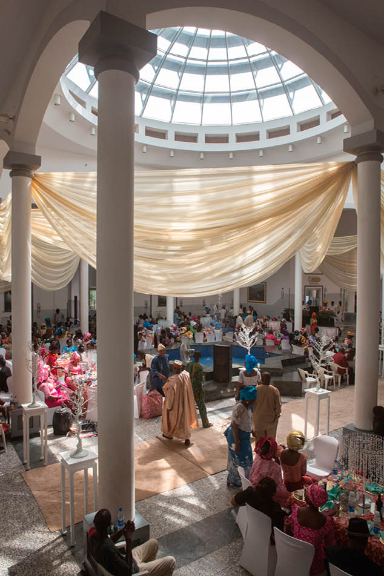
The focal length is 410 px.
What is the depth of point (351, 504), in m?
3.430
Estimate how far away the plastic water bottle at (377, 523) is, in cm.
315.3
